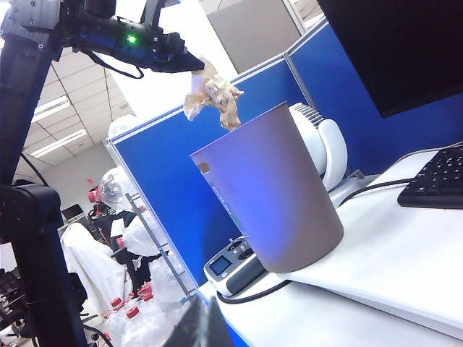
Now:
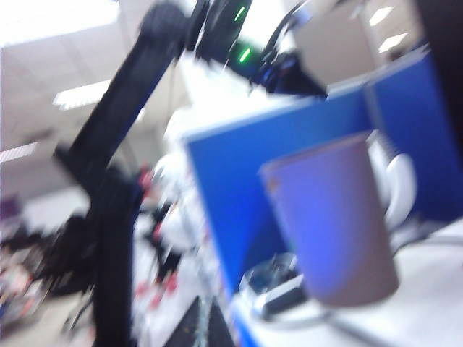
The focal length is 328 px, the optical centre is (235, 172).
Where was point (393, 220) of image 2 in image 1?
[331, 179]
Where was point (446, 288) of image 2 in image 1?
[385, 228]
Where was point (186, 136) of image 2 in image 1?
[112, 137]
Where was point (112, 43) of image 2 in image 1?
hidden
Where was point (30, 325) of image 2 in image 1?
out of view
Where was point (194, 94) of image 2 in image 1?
[126, 99]
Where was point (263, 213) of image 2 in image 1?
[212, 200]
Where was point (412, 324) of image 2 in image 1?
[358, 268]
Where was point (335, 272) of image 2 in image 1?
[281, 237]
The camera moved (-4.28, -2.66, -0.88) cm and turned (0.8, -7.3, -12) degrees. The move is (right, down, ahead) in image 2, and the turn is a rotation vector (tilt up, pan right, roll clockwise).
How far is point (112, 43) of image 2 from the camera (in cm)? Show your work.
Same point in image 1: hidden, so can't triangulate
Depth by eye: about 362.3 cm
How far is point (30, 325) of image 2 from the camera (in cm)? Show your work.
Same point in image 1: out of view, so can't triangulate
Depth by eye: about 358.2 cm
